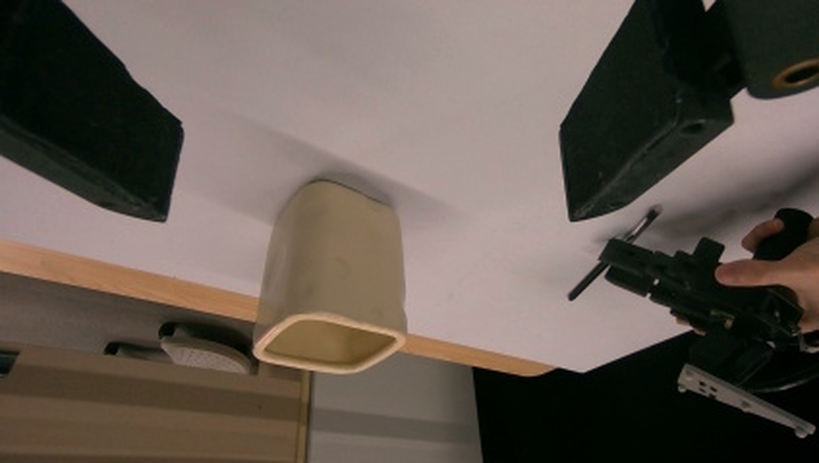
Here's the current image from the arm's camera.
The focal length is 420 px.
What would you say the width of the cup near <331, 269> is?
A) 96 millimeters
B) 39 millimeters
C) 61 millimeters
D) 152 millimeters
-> A)
